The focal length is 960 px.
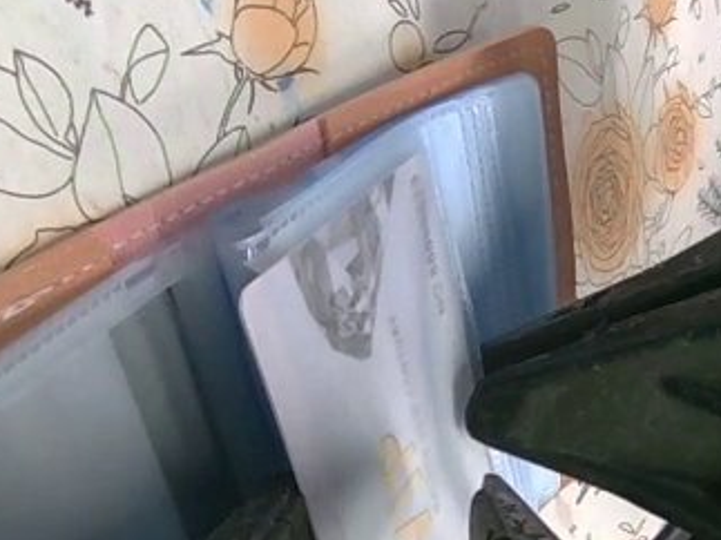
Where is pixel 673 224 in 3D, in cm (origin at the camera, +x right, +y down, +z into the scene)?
(8.7, -1.3, 26.7)

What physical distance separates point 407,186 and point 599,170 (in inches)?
3.46

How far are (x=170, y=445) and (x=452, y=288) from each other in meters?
0.061

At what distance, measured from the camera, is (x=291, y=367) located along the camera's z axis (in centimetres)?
14.0

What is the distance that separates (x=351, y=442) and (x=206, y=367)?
3.0 cm

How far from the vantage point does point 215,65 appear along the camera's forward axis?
0.139m

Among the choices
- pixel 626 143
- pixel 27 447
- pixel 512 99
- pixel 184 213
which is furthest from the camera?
pixel 626 143

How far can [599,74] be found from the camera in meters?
0.227

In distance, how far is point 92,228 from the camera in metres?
0.124

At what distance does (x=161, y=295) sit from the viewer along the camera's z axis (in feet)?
0.422

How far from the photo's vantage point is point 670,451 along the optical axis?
0.536ft

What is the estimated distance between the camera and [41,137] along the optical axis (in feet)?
0.389

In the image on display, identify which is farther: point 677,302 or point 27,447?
point 677,302

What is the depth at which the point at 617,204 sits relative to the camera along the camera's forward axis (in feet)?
0.785

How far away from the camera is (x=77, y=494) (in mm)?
119

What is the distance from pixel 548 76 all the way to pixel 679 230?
0.089m

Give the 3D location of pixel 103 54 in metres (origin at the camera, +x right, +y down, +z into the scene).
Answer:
(-0.032, -0.027, 0.125)

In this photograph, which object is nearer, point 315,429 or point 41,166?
point 41,166

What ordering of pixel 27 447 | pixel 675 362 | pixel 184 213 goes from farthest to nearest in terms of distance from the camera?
pixel 675 362 > pixel 184 213 > pixel 27 447

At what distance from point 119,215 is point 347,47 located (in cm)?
5.2

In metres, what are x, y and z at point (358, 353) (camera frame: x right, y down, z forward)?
(0.000, 0.013, 0.151)
